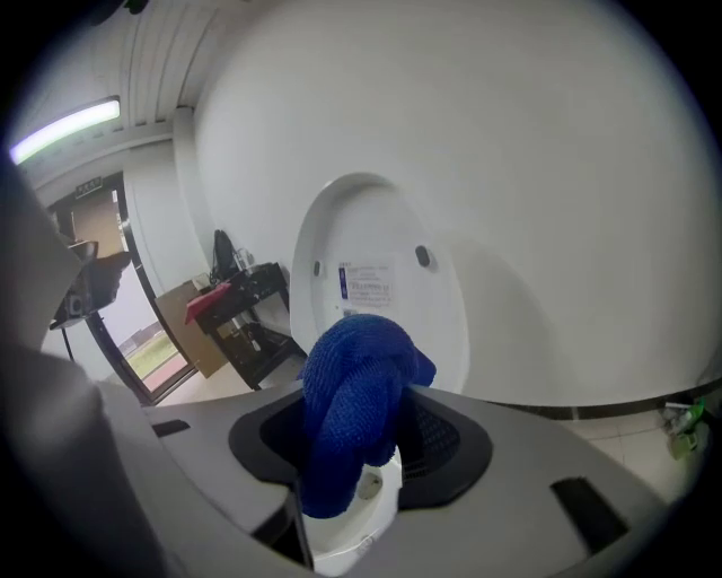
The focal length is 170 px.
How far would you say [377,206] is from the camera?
318 millimetres

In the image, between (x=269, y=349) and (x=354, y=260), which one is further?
(x=269, y=349)

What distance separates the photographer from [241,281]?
75.3cm

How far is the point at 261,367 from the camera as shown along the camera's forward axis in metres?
0.88

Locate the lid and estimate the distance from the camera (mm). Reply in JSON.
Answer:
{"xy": [378, 277], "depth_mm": 359}

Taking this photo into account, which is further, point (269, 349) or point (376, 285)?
point (269, 349)

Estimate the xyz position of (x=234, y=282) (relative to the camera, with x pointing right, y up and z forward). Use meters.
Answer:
(-0.627, 0.023, 0.721)

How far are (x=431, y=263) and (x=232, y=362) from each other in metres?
1.00

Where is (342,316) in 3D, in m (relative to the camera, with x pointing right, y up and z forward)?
(-0.052, -0.077, 0.442)

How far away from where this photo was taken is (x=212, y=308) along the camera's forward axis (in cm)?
63.7

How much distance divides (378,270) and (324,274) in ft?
0.51

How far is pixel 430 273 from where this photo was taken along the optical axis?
293 millimetres

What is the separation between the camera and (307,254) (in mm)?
424

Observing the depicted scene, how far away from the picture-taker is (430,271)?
0.29 m

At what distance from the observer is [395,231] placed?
313 millimetres

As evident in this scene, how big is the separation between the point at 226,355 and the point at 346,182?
93.8 centimetres

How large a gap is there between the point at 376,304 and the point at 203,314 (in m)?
0.78

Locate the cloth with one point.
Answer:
(355,419)

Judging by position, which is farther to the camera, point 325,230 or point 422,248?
point 325,230
